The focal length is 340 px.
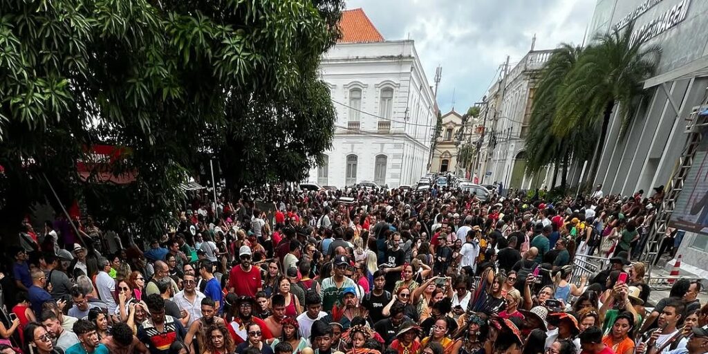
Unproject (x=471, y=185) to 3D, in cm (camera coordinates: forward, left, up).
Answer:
(2052, -717, -53)

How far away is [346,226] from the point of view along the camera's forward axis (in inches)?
331

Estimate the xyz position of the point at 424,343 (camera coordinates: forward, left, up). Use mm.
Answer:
(3396, -718, -1691)

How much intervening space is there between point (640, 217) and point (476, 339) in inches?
329

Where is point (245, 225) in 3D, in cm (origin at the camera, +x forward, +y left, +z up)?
(973, 314, -139)

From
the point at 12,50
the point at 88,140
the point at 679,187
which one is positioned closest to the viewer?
the point at 12,50

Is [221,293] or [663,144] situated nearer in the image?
[221,293]

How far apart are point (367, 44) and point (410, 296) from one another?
914 inches

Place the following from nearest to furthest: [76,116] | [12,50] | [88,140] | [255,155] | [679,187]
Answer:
[12,50]
[76,116]
[88,140]
[679,187]
[255,155]

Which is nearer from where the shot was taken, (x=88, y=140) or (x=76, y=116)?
(x=76, y=116)

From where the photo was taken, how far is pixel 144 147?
221 inches

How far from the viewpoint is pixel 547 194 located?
59.0ft

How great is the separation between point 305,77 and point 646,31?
13.9m

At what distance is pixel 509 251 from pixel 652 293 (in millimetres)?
3229

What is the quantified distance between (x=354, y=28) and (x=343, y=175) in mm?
12522

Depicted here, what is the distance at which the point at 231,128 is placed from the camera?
10.8m

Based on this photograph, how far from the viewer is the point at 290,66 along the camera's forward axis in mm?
5758

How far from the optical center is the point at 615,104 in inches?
584

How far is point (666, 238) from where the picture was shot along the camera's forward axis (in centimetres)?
809

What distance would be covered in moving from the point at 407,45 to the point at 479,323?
23.6 m

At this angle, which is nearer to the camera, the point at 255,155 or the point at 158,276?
the point at 158,276

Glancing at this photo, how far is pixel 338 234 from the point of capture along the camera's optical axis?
6559 millimetres

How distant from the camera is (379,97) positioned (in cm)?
2523
